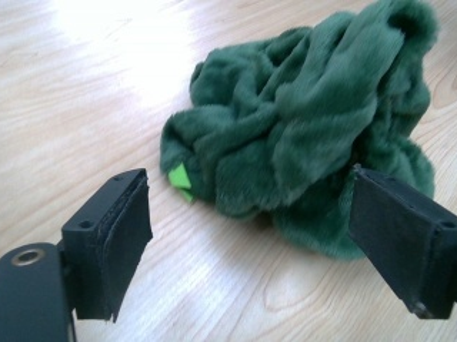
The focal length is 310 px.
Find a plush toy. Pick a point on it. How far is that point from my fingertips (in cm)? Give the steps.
Where the fingertips would meet: pixel (245, 191), depth ~ 11.4 cm
Plush toy: pixel (310, 97), depth ~ 13.7 cm
Ahead = object depth - fingertip depth = 13.7 - 11.4 = 2.3 cm
Right of the fingertips ~ 3.1 cm
Down from the fingertips ~ -4.0 cm
Distance = sqrt(ahead**2 + right**2 + down**2) = sqrt(2.3**2 + 3.1**2 + (-4.0)**2) = 5.6 cm
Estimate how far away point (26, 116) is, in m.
0.23
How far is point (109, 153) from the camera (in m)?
0.21
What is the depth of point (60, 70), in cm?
26.3
